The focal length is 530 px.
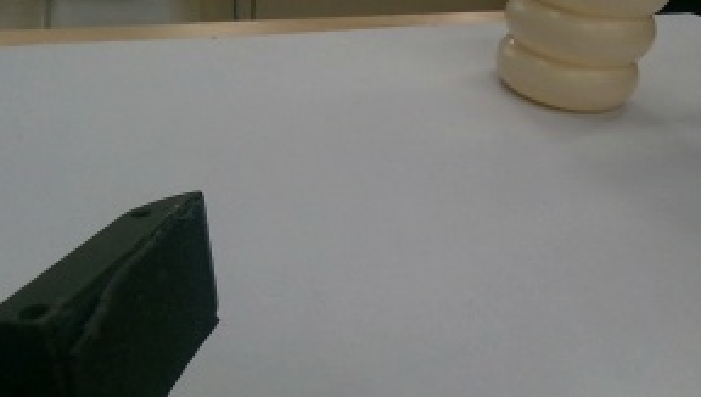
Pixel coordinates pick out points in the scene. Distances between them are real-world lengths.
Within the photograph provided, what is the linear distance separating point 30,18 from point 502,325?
282.9 cm

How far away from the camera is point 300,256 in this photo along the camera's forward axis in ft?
0.719

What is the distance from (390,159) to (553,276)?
110mm

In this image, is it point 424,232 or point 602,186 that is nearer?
point 424,232

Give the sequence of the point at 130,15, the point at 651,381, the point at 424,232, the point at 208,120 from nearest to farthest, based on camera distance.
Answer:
the point at 651,381 → the point at 424,232 → the point at 208,120 → the point at 130,15

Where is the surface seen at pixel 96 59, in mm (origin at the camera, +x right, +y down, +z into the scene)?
(-166, -92, 371)

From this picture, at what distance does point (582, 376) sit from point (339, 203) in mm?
129

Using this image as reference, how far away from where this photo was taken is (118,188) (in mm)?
252

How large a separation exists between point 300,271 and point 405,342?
2.05 inches

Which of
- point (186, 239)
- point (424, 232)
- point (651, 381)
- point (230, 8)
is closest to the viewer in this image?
point (186, 239)

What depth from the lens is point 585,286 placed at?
210 mm

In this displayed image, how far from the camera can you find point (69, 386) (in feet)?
0.202

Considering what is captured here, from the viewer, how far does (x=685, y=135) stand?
336 millimetres

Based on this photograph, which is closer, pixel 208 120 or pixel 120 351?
pixel 120 351

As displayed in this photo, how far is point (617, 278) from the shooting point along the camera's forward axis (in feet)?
0.704

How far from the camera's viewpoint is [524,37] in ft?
1.133

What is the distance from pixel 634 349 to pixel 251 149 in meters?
0.204

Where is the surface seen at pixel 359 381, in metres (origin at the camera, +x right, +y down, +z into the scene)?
(0.003, 0.059, 0.171)

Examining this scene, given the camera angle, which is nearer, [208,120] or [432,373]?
[432,373]

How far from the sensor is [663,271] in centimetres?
22.0

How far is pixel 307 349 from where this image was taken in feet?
0.595

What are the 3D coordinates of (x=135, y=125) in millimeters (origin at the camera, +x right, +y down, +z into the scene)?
(-115, -39, 301)

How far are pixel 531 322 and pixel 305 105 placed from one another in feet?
0.658
